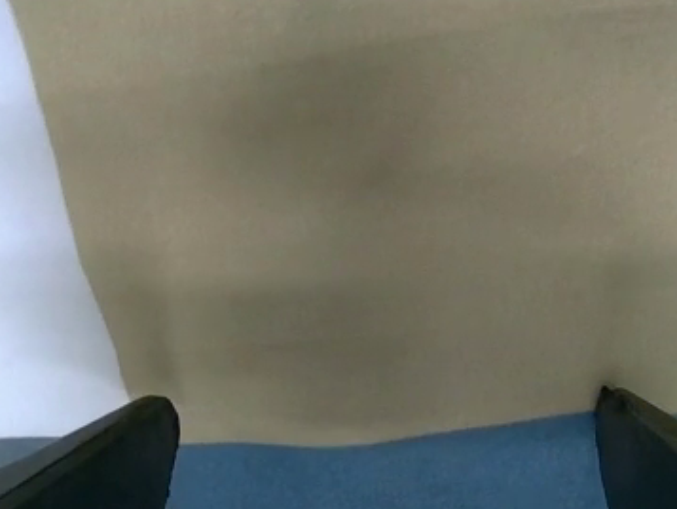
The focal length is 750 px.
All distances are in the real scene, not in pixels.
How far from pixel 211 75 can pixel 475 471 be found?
96 millimetres

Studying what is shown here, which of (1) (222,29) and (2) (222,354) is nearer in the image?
(1) (222,29)

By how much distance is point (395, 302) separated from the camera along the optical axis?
0.149 m

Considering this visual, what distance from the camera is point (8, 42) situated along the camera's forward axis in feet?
0.483

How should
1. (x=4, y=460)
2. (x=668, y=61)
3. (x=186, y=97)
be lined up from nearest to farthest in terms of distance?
(x=668, y=61)
(x=186, y=97)
(x=4, y=460)

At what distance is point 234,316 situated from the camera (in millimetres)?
158

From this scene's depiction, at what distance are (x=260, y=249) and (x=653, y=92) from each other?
0.257 ft

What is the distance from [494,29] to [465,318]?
54 mm

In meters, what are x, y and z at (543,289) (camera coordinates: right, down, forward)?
(0.039, 0.007, 0.141)

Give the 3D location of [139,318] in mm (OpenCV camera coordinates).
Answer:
(-42, 14, 163)

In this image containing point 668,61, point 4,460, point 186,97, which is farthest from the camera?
point 4,460

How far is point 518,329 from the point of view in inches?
5.70

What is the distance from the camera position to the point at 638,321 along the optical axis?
0.139m

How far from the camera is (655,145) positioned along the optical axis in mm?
128

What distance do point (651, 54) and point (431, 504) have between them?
101mm

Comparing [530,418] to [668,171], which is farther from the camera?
[530,418]

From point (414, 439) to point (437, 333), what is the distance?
0.025 meters

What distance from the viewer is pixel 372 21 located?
0.133 metres

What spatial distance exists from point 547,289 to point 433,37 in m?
0.051

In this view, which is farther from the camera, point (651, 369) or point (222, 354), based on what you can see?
point (222, 354)

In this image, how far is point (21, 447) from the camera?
181 mm

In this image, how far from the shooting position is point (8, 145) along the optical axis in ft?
0.506

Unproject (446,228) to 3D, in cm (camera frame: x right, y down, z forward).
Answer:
(2.1, -0.5, 14.1)
